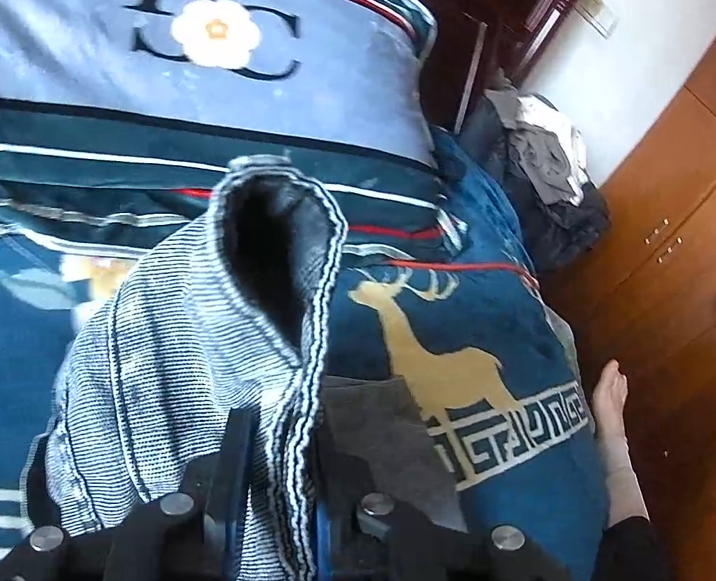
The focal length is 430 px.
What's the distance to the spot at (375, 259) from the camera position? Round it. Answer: About 0.44m
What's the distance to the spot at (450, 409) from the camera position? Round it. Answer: About 0.38m
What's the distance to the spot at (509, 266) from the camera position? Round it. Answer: About 0.56m
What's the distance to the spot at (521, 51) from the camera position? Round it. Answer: About 0.82m
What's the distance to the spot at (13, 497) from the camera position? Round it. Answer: About 0.17m
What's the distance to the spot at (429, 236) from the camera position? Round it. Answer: About 0.49m
